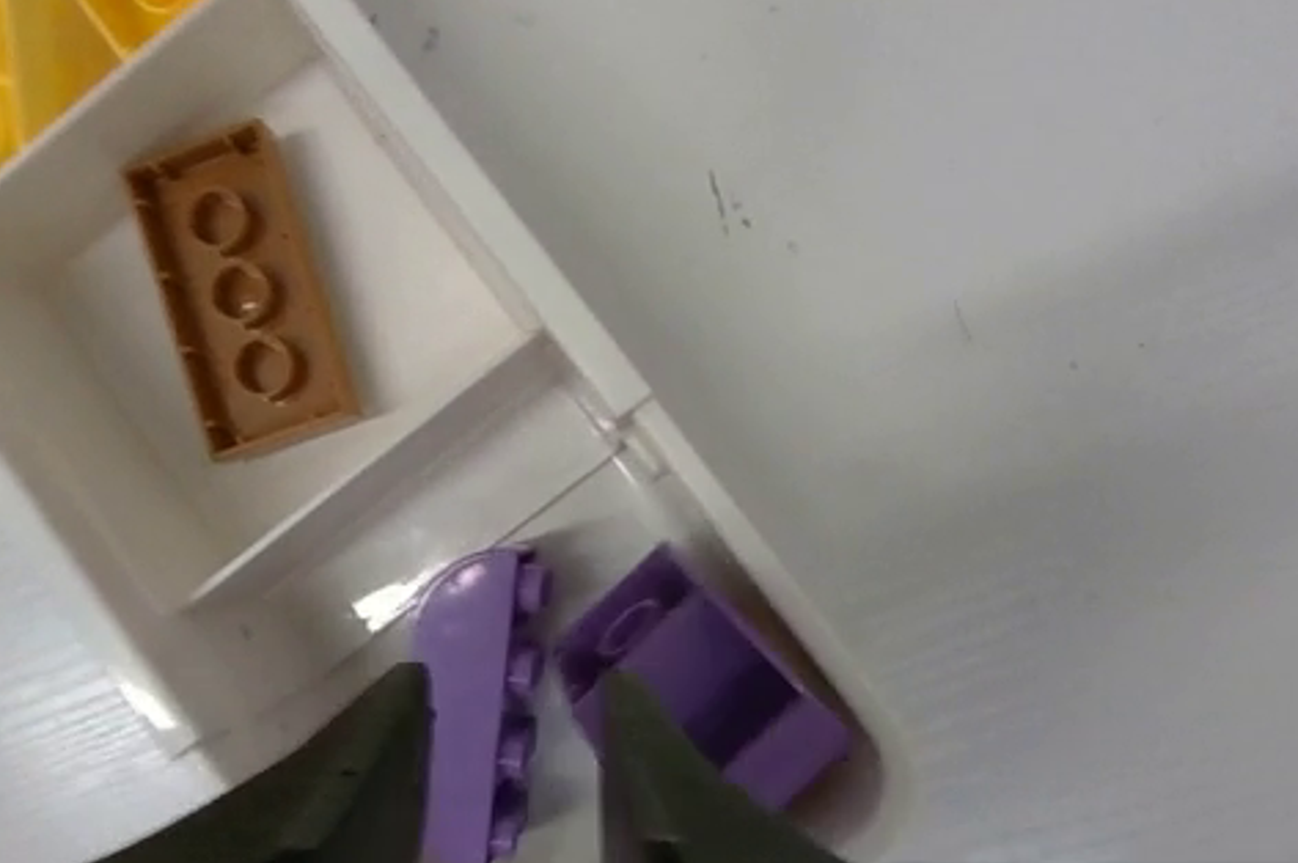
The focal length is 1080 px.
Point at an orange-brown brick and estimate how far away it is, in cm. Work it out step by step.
Pixel: (240, 289)
Endpoints: (196, 143), (290, 442)
Size in the image = √((290 − 196)² + (442 − 143)²) = 313 px
True size ≈ 6.5 cm
Distance = focal length × true size ÷ size in the image = 1080 × 6.5 ÷ 313 = 22.4 cm
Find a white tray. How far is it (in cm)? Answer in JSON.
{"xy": [92, 493], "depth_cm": 19.9}
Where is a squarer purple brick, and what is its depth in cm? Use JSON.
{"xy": [708, 688], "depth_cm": 17.9}
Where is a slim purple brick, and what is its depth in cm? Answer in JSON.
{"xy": [477, 688], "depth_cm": 20.2}
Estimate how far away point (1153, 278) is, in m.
0.218
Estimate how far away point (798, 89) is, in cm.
22.4
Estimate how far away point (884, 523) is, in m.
0.224
